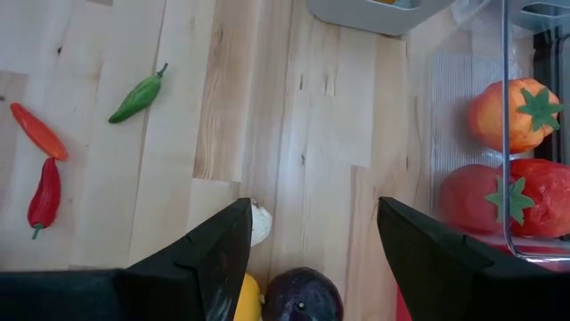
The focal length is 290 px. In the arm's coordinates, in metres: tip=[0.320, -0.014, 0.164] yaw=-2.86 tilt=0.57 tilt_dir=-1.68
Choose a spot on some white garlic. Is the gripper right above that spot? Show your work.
White garlic: pixel (259, 222)
Going straight down, the gripper lands at: (256, 209)
Error right in the image ≈ -0.002 m
Error up in the image ≈ -0.010 m
Image right, in the arm's axes = (cos(yaw), sin(yaw)) = (cos(-2.86), sin(-2.86)) = (-0.961, -0.278)
Image up, in the arm's axes = (-sin(yaw), cos(yaw)) = (0.278, -0.961)
Move = error right × image right + error up × image up = -0.002 × (-0.961, -0.278) + (-0.010) × (0.278, -0.961) = (-0.001, 0.010) m
Goal = tip + move = (0.320, -0.014) + (-0.001, 0.010) = (0.319, -0.004) m
Distance to move = √((-0.001)² + 0.010²) = 0.010 m
Lined up (within 0.02 m)? 0.010 < 0.02, so yes
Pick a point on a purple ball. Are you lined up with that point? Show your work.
Purple ball: pixel (303, 295)
Going straight down, the gripper lands at: (256, 209)
Error right in the image ≈ 0.031 m
Error up in the image ≈ -0.065 m
Image right, in the arm's axes = (cos(yaw), sin(yaw)) = (cos(-2.86), sin(-2.86)) = (-0.961, -0.278)
Image up, in the arm's axes = (-sin(yaw), cos(yaw)) = (0.278, -0.961)
Move = error right × image right + error up × image up = 0.031 × (-0.961, -0.278) + (-0.065) × (0.278, -0.961) = (-0.048, 0.054) m
Goal = tip + move = (0.320, -0.014) + (-0.048, 0.054) = (0.272, 0.040) m
Distance to move = √((-0.048)² + 0.054²) = 0.072 m
Lined up (within 0.02 m)? 0.072 ≥ 0.02, so no
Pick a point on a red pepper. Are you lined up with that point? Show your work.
Red pepper: pixel (45, 195)
Going straight down, the gripper lands at: (256, 209)
Error right in the image ≈ -0.167 m
Error up in the image ≈ 0.010 m
Image right, in the arm's axes = (cos(yaw), sin(yaw)) = (cos(-2.86), sin(-2.86)) = (-0.961, -0.278)
Image up, in the arm's axes = (-sin(yaw), cos(yaw)) = (0.278, -0.961)
Move = error right × image right + error up × image up = -0.167 × (-0.961, -0.278) + 0.010 × (0.278, -0.961) = (0.163, 0.037) m
Goal = tip + move = (0.320, -0.014) + (0.163, 0.037) = (0.483, 0.023) m
Distance to move = √(0.163² + 0.037²) = 0.167 m
Lined up (within 0.02 m)? 0.167 ≥ 0.02, so no
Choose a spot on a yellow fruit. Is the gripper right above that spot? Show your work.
Yellow fruit: pixel (248, 299)
Going straight down, the gripper lands at: (256, 209)
Error right in the image ≈ -0.010 m
Error up in the image ≈ -0.068 m
Image right, in the arm's axes = (cos(yaw), sin(yaw)) = (cos(-2.86), sin(-2.86)) = (-0.961, -0.278)
Image up, in the arm's axes = (-sin(yaw), cos(yaw)) = (0.278, -0.961)
Move = error right × image right + error up × image up = -0.010 × (-0.961, -0.278) + (-0.068) × (0.278, -0.961) = (-0.009, 0.068) m
Goal = tip + move = (0.320, -0.014) + (-0.009, 0.068) = (0.311, 0.054) m
Distance to move = √((-0.009)² + 0.068²) = 0.069 m
Lined up (within 0.02 m)? 0.069 ≥ 0.02, so no
